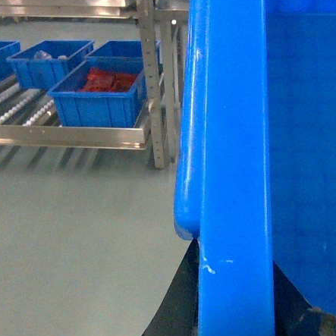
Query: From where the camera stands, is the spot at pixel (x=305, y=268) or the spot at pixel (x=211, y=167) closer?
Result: The spot at pixel (x=211, y=167)
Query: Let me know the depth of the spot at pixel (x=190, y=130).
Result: ~2.9 in
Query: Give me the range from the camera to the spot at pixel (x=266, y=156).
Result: ~2.7 in
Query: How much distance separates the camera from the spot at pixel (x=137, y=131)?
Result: ~50.7 in
